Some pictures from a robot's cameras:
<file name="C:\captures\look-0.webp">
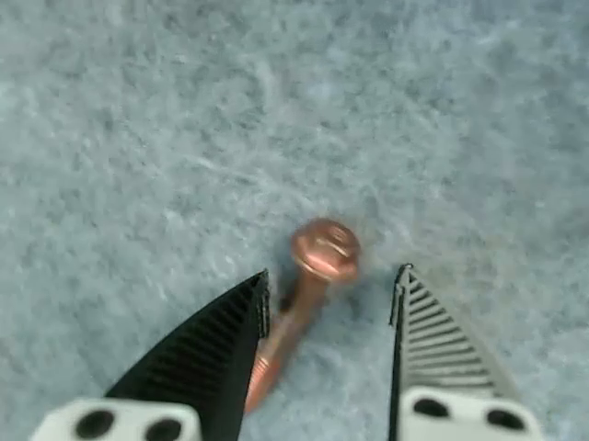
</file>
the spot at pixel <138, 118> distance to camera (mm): 106
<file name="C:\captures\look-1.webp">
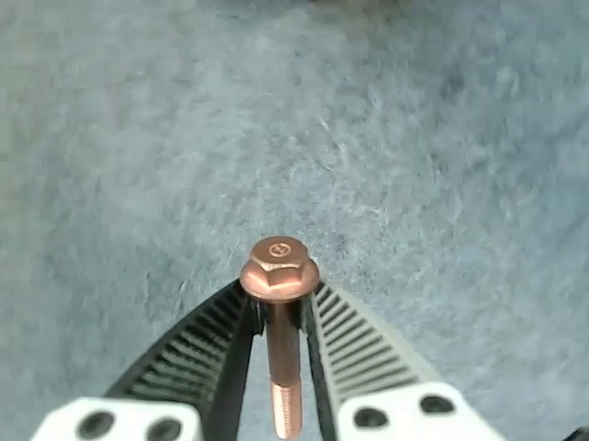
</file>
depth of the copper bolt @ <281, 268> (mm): 115
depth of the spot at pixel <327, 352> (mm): 95
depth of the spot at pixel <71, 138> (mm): 247
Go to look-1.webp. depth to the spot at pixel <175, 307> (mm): 256
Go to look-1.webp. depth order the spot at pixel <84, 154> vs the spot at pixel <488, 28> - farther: spot at pixel <84, 154>
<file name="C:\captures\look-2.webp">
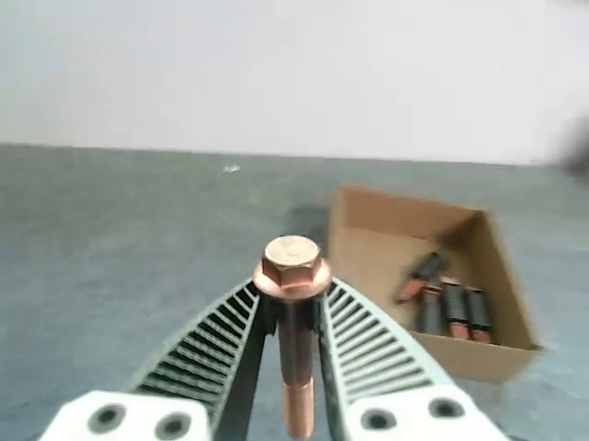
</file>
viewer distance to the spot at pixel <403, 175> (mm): 528
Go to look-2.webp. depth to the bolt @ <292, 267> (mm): 112
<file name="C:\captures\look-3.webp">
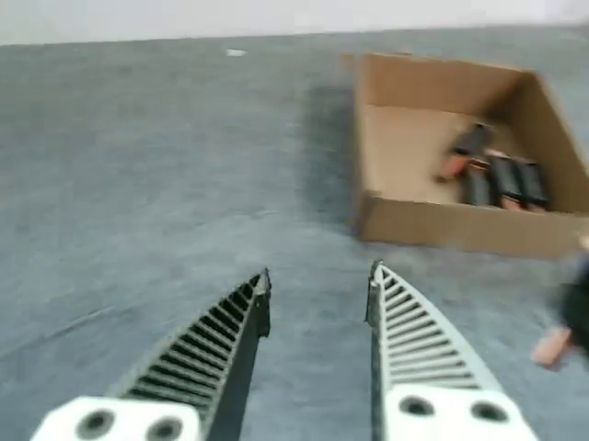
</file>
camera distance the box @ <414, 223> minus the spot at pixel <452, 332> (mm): 165
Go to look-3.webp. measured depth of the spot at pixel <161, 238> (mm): 285
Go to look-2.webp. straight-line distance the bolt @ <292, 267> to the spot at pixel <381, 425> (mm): 47
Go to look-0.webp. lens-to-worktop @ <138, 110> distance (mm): 106
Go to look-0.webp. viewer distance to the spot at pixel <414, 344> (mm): 92
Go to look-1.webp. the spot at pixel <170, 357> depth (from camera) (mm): 92
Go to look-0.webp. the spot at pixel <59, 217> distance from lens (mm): 116
